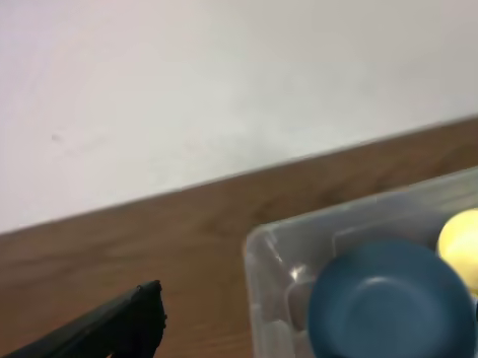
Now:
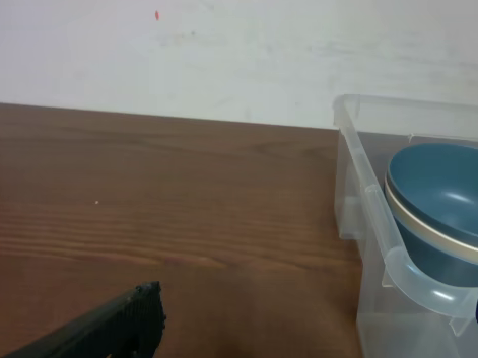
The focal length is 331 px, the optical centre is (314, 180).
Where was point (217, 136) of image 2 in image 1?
[172, 221]
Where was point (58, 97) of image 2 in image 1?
[17, 221]
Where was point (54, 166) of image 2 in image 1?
[43, 320]
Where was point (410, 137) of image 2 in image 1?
[334, 237]
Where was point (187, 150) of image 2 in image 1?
[149, 254]
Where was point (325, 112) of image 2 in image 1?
[266, 157]
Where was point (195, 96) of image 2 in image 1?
[137, 184]
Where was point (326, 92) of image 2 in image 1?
[259, 143]
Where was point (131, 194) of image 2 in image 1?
hidden
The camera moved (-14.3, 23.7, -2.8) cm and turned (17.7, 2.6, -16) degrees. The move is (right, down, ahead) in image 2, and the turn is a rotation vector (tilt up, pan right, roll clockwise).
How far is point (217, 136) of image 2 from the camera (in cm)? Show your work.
Same point in image 1: (172, 221)
Lens distortion: small
Corrected for the turn = (172, 221) rotated by (-17.7, -2.6, 16) degrees = (121, 284)
Disparity in y = 284 - 136 = 148 px
Pixels from centre = 284 - 180 = 104 px
Depth = (focal length * move down - pixels from centre * move ahead) / disparity = (331 * 23.7 - 104 * (-2.8)) / 148 = (7844.7 - (-291.2)) / 148 = 8135.9 / 148 = 55.0 cm
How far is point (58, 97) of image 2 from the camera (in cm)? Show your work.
Same point in image 1: (17, 221)
Lens distortion: small
Corrected for the turn = (17, 221) rotated by (-17.7, -2.6, 16) degrees = (-42, 237)
Disparity in y = 237 - 97 = 140 px
Pixels from centre = 237 - 180 = 57 px
Depth = (focal length * move down - pixels from centre * move ahead) / disparity = (331 * 23.7 - 57 * (-2.8)) / 140 = (7844.7 - (-159.6)) / 140 = 8004.3 / 140 = 57.2 cm
